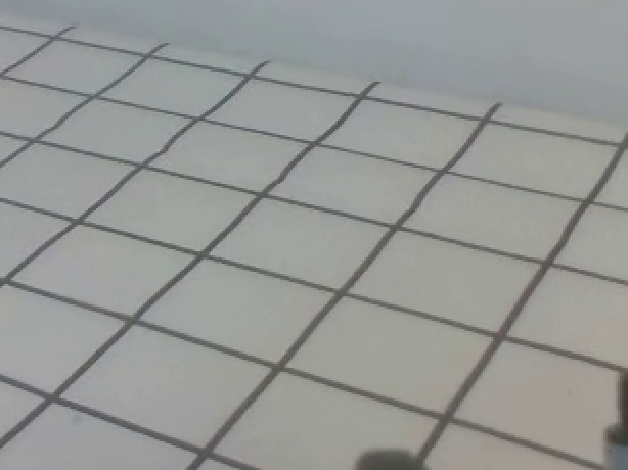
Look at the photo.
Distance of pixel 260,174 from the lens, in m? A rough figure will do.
Maybe 0.45 meters.
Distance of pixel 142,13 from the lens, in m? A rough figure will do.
Maybe 0.54 meters.
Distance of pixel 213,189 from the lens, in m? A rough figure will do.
Maybe 0.44 meters.
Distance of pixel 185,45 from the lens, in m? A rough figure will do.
Maybe 0.54 meters.
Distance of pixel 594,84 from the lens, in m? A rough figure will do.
Maybe 0.47 meters.
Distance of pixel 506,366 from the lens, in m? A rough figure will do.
Maybe 0.36 meters.
